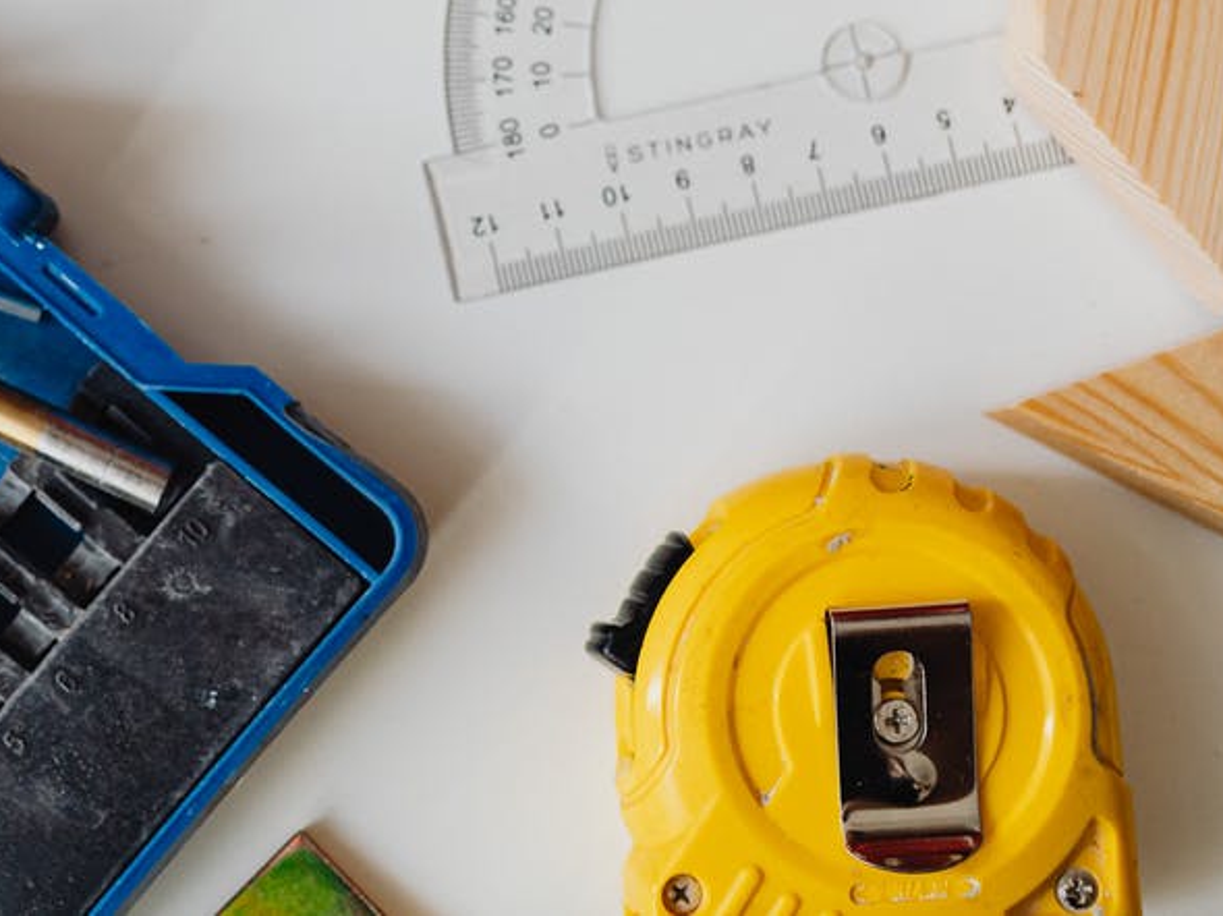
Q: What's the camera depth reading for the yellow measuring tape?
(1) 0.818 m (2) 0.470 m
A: (2) 0.470 m
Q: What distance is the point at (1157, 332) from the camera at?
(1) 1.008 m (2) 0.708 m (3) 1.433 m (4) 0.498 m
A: (4) 0.498 m
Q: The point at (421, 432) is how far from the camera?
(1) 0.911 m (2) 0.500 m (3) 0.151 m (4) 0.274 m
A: (2) 0.500 m
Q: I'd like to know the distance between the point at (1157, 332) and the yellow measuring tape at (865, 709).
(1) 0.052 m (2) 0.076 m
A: (2) 0.076 m
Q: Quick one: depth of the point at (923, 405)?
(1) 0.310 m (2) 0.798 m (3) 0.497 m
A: (3) 0.497 m
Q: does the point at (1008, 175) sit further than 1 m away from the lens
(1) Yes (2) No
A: (2) No
